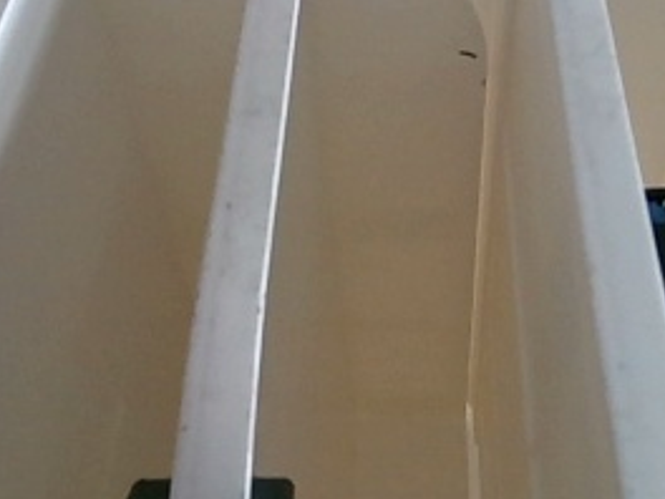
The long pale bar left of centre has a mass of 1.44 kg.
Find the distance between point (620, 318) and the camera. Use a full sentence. The distance between the lens and point (620, 318) is 6.5 inches.
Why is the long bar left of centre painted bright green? It isn't green; the bar is a pale greyish white.
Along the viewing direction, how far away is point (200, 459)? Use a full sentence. Point (200, 459) sits 6.1 inches from the camera.
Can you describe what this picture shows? It is a close view looking down on pale, deep compartments or panels with whitish edges, with a dark object partly visible at the bottom and another dark bluish one at the right edge.
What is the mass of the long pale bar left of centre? 1.44 kg
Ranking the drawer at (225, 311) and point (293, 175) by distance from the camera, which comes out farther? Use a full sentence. Of the drawer at (225, 311) and point (293, 175), the more distant from the viewpoint is point (293, 175).
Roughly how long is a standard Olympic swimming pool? 50 metres
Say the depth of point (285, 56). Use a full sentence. Along the camera's viewing axis, point (285, 56) is 8.4 inches out.
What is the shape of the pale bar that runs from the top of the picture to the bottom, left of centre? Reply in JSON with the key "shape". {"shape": "long, straight strip"}
